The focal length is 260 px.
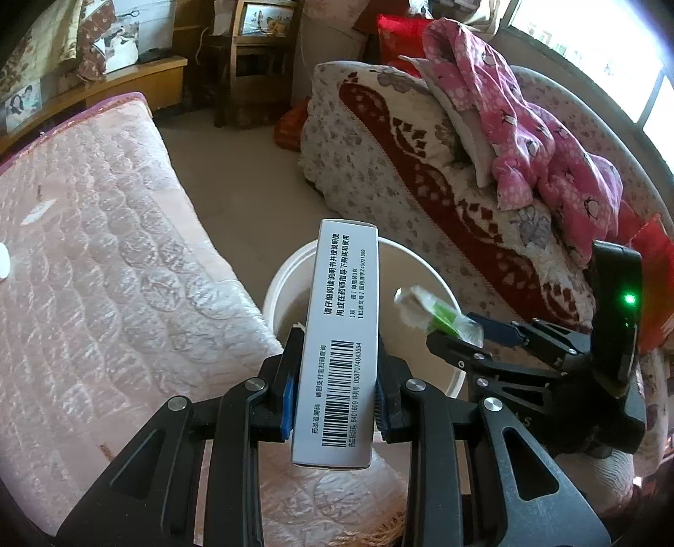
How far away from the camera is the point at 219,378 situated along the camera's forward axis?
0.141 meters

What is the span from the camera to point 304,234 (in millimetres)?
836

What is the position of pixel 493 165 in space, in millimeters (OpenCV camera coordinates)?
(336, -230, 434)

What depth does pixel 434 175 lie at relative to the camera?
0.500 metres

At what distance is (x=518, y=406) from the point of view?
0.090m

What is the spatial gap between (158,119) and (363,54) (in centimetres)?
121.9

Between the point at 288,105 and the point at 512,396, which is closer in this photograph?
the point at 512,396

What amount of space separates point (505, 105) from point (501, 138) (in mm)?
91

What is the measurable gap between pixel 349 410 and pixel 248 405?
0.111 feet

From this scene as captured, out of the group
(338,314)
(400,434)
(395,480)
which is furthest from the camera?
(395,480)

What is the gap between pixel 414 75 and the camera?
0.594m

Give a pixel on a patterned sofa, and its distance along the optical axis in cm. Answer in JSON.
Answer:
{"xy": [421, 168], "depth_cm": 51.3}

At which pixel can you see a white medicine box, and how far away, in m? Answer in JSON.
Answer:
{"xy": [343, 320], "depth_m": 0.095}

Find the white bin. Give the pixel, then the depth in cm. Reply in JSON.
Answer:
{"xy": [287, 286], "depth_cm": 31.0}

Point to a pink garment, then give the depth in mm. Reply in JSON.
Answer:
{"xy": [527, 126], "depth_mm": 420}

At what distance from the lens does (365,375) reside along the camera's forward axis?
86 millimetres

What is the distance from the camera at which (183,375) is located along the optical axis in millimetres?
135

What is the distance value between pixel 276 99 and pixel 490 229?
121.7 centimetres

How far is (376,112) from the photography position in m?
0.530

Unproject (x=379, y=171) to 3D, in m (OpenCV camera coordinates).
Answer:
(0.120, -0.265, 0.621)

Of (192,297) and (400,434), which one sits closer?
(400,434)

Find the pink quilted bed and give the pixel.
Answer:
(105,253)
